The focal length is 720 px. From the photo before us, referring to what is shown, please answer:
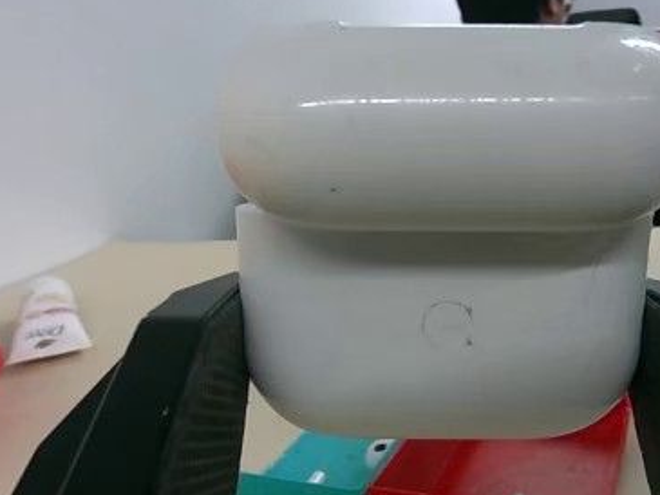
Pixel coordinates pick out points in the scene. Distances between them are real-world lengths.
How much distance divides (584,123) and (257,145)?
3.5 centimetres

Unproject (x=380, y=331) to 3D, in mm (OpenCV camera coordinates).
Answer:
(6, 10, 85)

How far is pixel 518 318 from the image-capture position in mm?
83

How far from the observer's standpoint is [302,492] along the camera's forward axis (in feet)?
0.890

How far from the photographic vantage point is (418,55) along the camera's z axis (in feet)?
0.250

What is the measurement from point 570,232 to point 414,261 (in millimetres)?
19

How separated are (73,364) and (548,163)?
526 mm

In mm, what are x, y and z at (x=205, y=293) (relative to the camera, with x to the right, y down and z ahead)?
(-16, 6, 92)

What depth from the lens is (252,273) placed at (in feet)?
0.297

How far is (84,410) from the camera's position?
0.070 meters

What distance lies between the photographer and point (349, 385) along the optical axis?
87 millimetres

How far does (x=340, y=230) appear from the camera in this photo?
0.270 feet

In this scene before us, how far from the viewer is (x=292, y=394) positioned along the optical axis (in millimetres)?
90

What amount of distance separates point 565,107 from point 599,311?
0.083ft

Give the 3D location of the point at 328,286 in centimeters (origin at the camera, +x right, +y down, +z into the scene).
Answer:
(0.0, 0.5, 8.6)

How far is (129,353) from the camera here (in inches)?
3.02

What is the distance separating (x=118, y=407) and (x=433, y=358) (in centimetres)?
3.6
